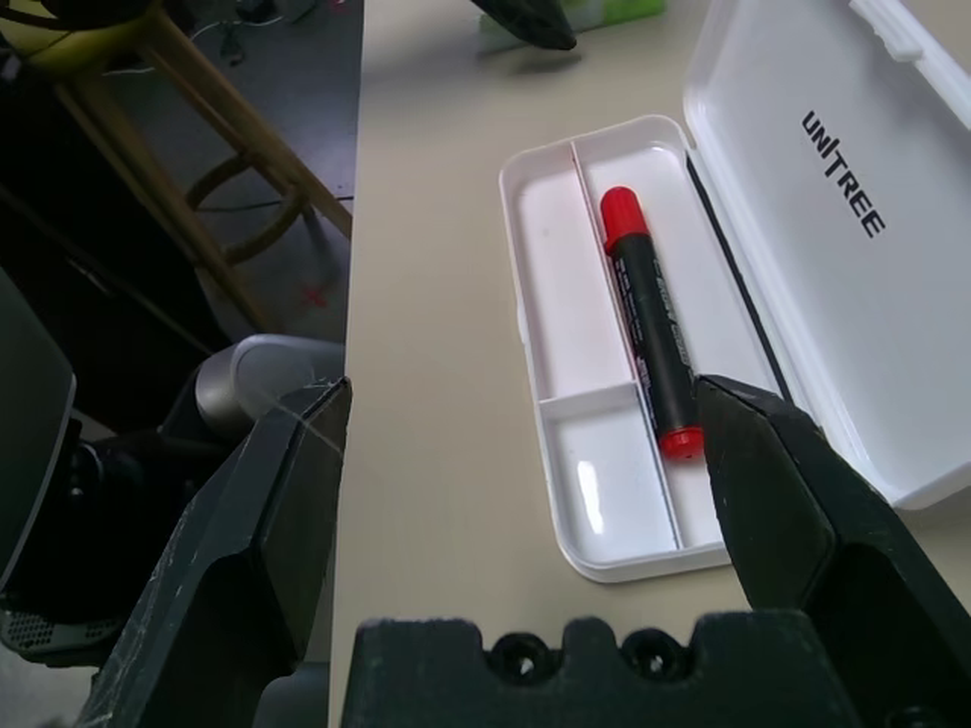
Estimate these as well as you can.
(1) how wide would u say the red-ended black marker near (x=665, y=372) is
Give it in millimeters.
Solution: around 17 millimeters
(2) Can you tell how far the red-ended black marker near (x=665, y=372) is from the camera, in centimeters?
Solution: around 20.8 centimeters
